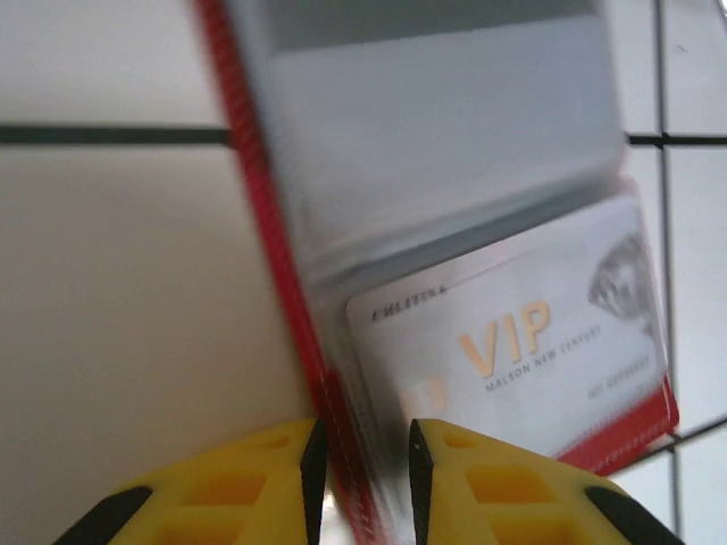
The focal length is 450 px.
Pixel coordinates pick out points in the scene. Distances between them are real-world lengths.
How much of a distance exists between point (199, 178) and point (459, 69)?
0.07m

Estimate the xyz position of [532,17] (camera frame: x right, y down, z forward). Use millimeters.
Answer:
(45, -68, 117)

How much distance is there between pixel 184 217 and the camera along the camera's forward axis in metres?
0.08

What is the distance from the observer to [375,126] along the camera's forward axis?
0.324 feet

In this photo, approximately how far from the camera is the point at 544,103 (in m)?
0.12

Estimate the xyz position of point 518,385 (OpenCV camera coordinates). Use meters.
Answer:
(0.040, 0.028, 0.114)

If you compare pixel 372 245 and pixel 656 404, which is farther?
pixel 656 404

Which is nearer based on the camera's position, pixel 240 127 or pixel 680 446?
pixel 240 127

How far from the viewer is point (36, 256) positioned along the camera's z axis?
7.5 cm

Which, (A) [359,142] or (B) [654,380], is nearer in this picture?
(A) [359,142]

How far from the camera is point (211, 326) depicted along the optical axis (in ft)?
0.28

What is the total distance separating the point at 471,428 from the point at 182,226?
0.08m

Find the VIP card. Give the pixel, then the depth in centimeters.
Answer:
(517, 352), 11.4 centimeters

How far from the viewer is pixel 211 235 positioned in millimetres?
86

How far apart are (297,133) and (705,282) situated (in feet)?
0.49

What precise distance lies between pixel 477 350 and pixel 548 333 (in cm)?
2.4

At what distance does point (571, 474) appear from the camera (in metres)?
0.07

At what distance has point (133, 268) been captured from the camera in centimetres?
8.1
